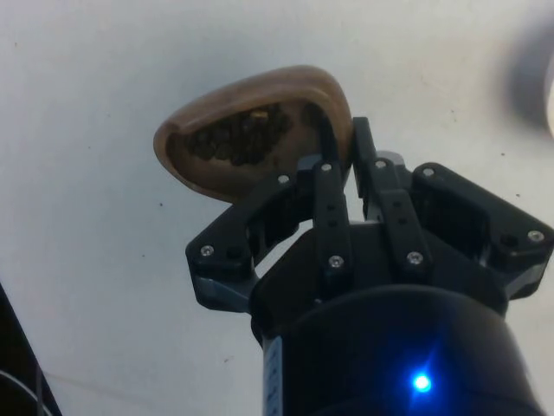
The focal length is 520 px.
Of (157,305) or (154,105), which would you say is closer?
(154,105)

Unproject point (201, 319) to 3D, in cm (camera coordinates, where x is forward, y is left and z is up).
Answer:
(57.2, 8.4, -11.1)

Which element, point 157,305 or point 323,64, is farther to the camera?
point 157,305

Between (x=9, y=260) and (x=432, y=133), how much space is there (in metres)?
0.436

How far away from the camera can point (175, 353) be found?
612mm

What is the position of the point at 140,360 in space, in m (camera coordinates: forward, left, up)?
(0.627, 0.164, -0.170)

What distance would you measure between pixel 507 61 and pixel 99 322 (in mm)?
481

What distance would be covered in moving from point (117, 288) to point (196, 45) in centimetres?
28.4

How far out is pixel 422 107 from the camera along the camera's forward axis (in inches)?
15.73

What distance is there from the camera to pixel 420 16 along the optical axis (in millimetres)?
360

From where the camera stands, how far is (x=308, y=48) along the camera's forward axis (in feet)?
1.253

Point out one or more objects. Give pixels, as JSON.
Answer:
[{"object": "cup", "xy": [251, 130]}]

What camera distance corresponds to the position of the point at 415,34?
36.8 centimetres

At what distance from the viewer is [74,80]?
0.420 metres

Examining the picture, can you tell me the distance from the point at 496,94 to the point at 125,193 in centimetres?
32.0

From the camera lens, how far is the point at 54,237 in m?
0.525

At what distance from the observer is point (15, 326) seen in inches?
23.81
